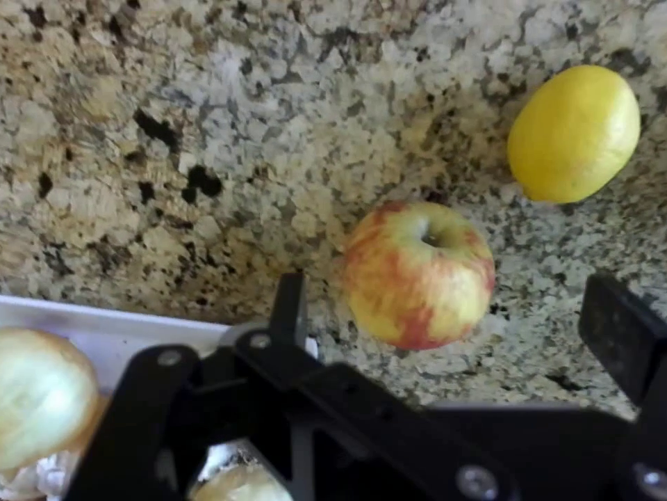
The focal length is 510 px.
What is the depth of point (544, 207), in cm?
30.9
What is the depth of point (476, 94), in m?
0.287
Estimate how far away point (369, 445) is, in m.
0.079
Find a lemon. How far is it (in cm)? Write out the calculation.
Location: (574, 133)
Edge pixels: (534, 91), (611, 178)
Apparent size = √((611 - 534)² + (178 - 91)²) = 116 px
Real size ≈ 5.7 cm
Depth = focal length · real size / apparent size = 510 · 5.7 / 116 = 25.1 cm
